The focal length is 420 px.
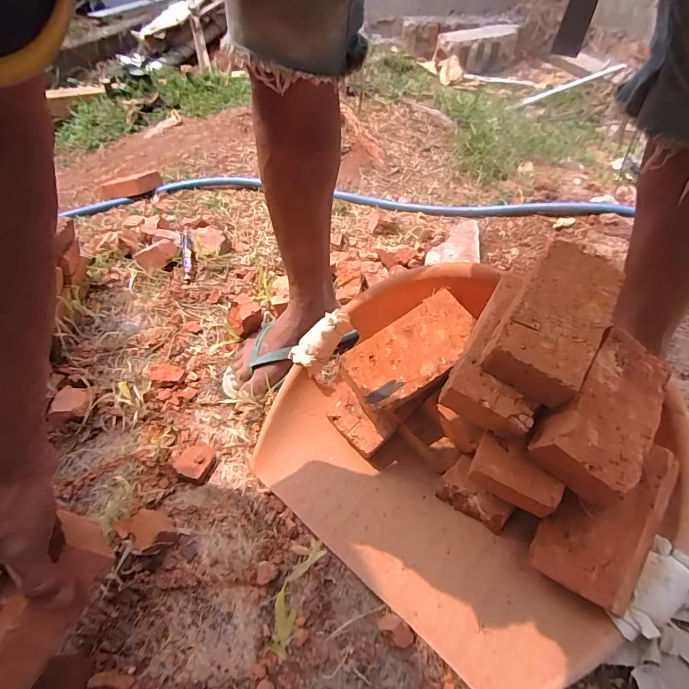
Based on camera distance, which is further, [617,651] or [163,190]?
[163,190]

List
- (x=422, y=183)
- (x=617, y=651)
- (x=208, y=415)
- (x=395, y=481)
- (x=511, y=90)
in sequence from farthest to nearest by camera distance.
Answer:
(x=511, y=90)
(x=422, y=183)
(x=208, y=415)
(x=395, y=481)
(x=617, y=651)

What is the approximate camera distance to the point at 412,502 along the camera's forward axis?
1.655ft

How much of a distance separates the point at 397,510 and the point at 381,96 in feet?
3.618

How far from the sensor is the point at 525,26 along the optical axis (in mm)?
1673

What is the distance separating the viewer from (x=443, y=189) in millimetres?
1018

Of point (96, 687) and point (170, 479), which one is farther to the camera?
point (170, 479)

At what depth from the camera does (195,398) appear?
24.99 inches

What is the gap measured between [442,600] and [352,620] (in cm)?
9.3

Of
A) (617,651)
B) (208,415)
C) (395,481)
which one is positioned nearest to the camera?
(617,651)

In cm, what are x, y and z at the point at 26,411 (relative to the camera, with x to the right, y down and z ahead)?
(-21.5, 4.5, 28.5)

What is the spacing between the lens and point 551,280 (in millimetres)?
406

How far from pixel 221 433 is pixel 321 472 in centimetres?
16.0

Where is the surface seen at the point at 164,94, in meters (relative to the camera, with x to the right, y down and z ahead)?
(-0.703, -0.977, 1.643)

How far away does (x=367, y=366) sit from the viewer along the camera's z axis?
18.07 inches

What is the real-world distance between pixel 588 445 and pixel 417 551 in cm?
21.6

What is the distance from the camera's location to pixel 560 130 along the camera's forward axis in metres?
1.252

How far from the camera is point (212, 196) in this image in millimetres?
1057

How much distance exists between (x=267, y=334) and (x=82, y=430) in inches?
11.44

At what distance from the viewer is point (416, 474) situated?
527mm

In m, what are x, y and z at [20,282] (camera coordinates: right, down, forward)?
(-0.206, -0.039, 0.267)

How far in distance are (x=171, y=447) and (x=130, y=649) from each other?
0.734 feet

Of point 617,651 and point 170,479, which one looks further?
point 170,479
